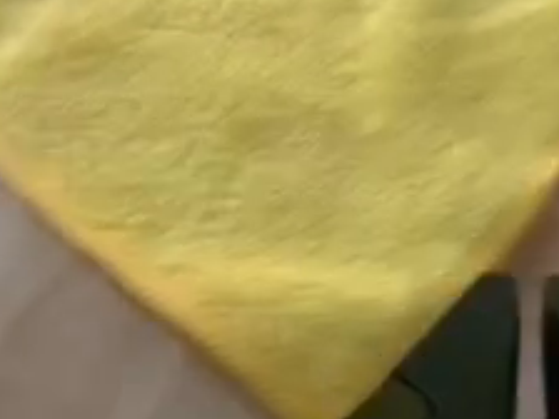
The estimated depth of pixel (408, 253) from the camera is 16.7 cm.
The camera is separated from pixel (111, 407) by 15.9 cm.
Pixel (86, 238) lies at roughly 17.4 cm from the camera.
